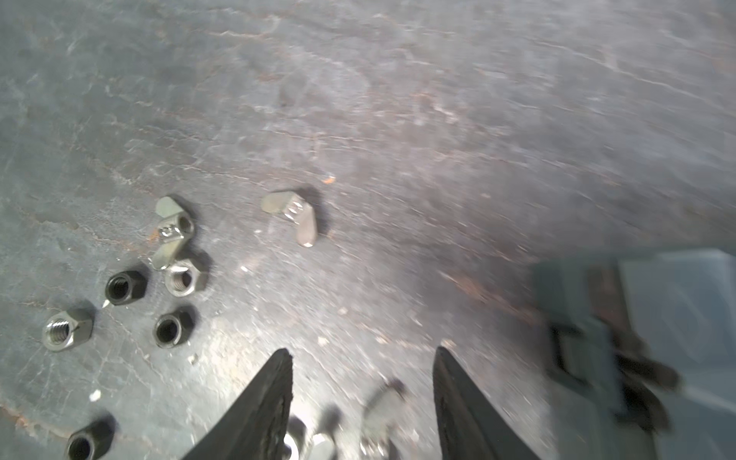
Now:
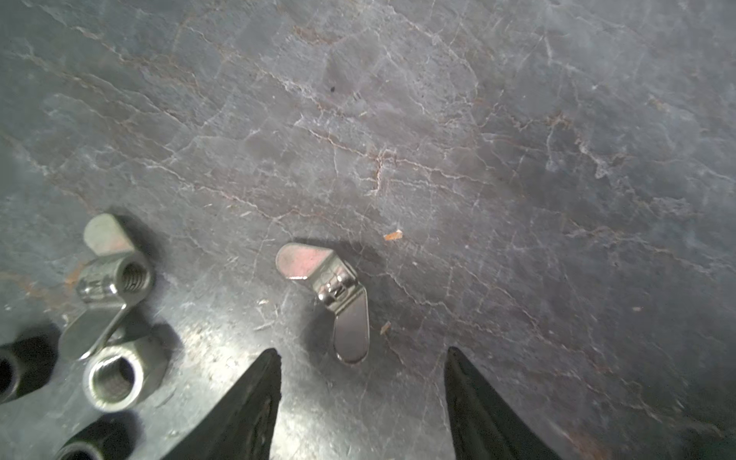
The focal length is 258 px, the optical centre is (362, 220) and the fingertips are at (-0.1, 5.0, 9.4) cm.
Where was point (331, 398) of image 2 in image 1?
[304, 278]
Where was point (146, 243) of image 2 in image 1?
[189, 210]
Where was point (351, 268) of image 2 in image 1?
[304, 199]
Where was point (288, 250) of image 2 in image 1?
[268, 198]
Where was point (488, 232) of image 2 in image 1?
[385, 167]
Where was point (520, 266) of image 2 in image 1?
[408, 183]
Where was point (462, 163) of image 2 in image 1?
[365, 131]
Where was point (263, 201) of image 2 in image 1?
[251, 175]
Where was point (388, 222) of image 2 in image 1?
[325, 173]
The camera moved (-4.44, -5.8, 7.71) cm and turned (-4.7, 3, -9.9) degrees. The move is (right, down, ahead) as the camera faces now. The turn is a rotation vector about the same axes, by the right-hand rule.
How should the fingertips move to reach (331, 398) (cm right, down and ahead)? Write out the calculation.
Same point in image 1: (304, 278)
Lens distortion: small
With the camera's turn undone = (304, 278) rotated by (4.7, -3, 9.9) degrees = (283, 245)
Parallax in y = 245 - 398 = -153 px
Pixels from centre = 245 - 220 = 25 px
Depth = (focal length * move down - pixels from centre * move ahead) / parallax = (258 * (-5.8) - 25 * 7.71) / (-153) = (-1496.4 - 192.75) / (-153) = -1689.15 / (-153) = 11.0 cm
Right of the camera ~ -1.3 cm
Down from the camera ~ 7.1 cm
From the fingertips = (right, down, depth) - fingertips = (-1.3, 7.1, 11.0) - (-0.1, 5.0, 9.4) = (-1.2, 2.1, 1.6) cm
Would closing now pinch that exact spot? no
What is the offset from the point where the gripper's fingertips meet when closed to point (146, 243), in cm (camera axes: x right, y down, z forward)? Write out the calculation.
Same point in image 1: (189, 210)
Lens distortion: small
With the camera's turn undone = (189, 210) rotated by (4.7, -3, 9.9) degrees = (173, 156)
Parallax in y = 156 - 243 = -87 px
Pixels from centre = 156 - 220 = -64 px
Depth = (focal length * move down - pixels from centre * move ahead) / parallax = (258 * (-5.8) - (-64) * 7.71) / (-87) = (-1496.4 - (-493.44)) / (-87) = -1002.96 / (-87) = 11.5 cm
Right of the camera = (x - centre x) * depth / focal length = (146 - 362) * 11.5 / 258 = -9.6 cm
Down from the camera = (y - centre y) * depth / focal length = (243 - 220) * 11.5 / 258 = 1.0 cm
From the fingertips = (right, down, depth) - fingertips = (-9.6, 1.0, 11.5) - (-0.1, 5.0, 9.4) = (-9.5, -4.0, 2.1) cm
Would closing now pinch that exact spot? no
